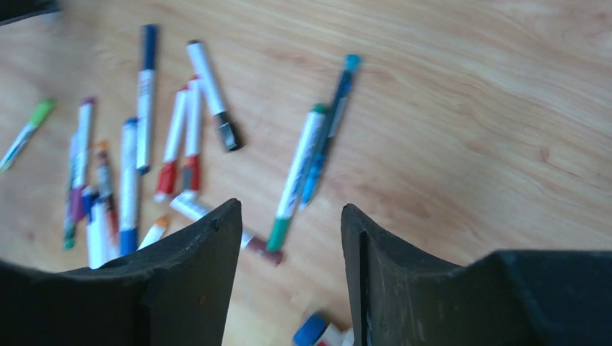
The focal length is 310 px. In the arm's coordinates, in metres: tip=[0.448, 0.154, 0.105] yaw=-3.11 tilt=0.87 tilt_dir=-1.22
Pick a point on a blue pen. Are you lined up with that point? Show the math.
Blue pen: at (351, 61)
Spot straight below the gripper: (340, 187)
Offset right in the picture ≈ 0.011 m
Offset up in the picture ≈ 0.091 m
Picture right, in the arm's axes = (cos(yaw), sin(yaw)) = (cos(-3.11), sin(-3.11)) = (-1.000, -0.032)
Picture up, in the arm's axes = (-sin(yaw), cos(yaw)) = (0.032, -1.000)
Move = offset right × picture right + offset up × picture up = 0.011 × (-1.000, -0.032) + 0.091 × (0.032, -1.000) = (-0.008, -0.091) m
New position = tip + move = (0.448, 0.154) + (-0.008, -0.091) = (0.440, 0.063) m
Length of the move = √((-0.008)² + (-0.091)²) = 0.091 m
Lined up (within 0.02 m)? 0.091 ≥ 0.02, so no
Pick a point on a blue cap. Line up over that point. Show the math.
Blue cap: at (149, 29)
Spot straight below the gripper: (340, 187)
Offset right in the picture ≈ -0.178 m
Offset up in the picture ≈ 0.143 m
Picture right, in the arm's axes = (cos(yaw), sin(yaw)) = (cos(-3.11), sin(-3.11)) = (-1.000, -0.032)
Picture up, in the arm's axes = (-sin(yaw), cos(yaw)) = (0.032, -1.000)
Move = offset right × picture right + offset up × picture up = -0.178 × (-1.000, -0.032) + 0.143 × (0.032, -1.000) = (0.183, -0.137) m
New position = tip + move = (0.448, 0.154) + (0.183, -0.137) = (0.631, 0.017) m
Length of the move = √(0.183² + (-0.137)²) = 0.229 m
Lined up before the move (within 0.02 m)? 0.229 ≥ 0.02, so no
